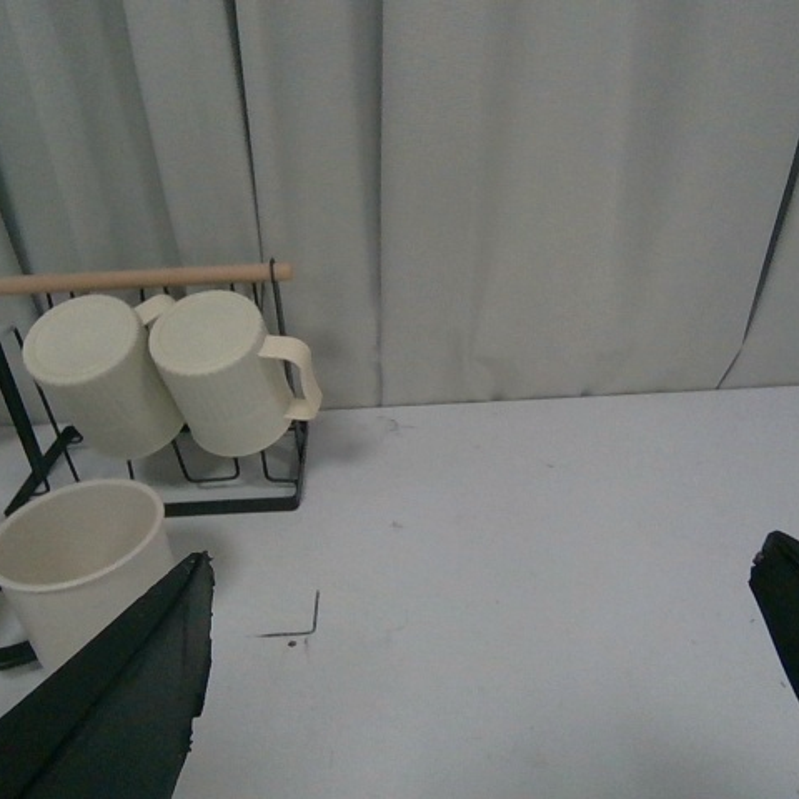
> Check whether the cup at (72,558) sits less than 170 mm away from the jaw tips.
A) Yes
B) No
B) No
